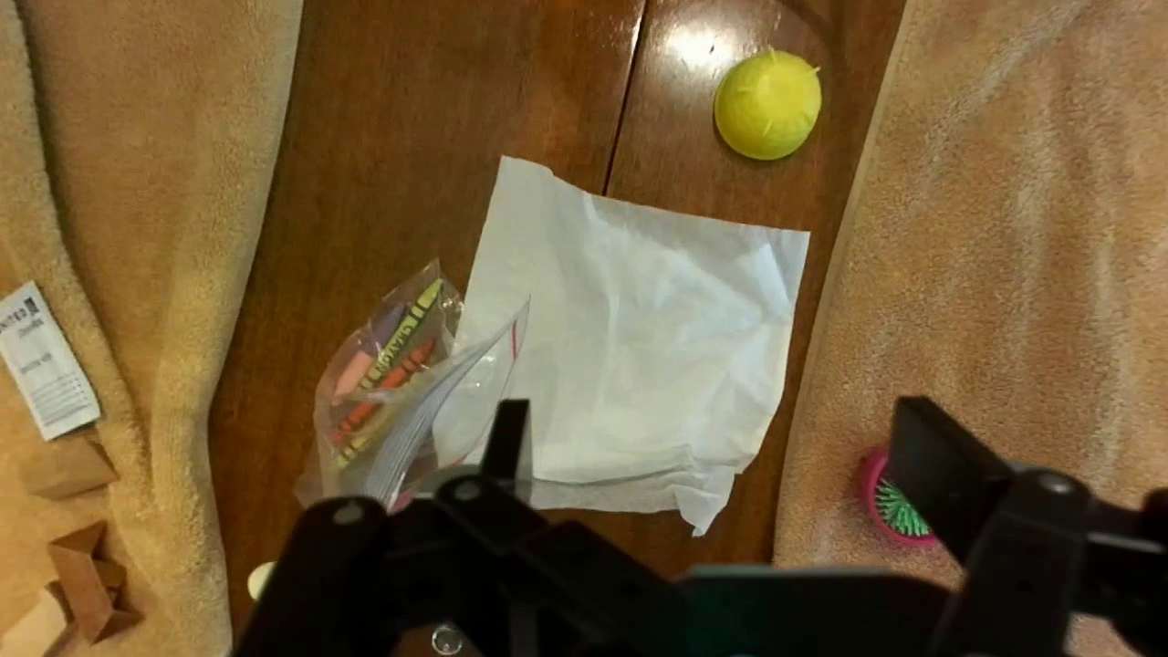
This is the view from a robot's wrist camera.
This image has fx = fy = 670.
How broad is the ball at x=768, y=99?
Looks like 2.2 in.

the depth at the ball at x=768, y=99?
13.8 in.

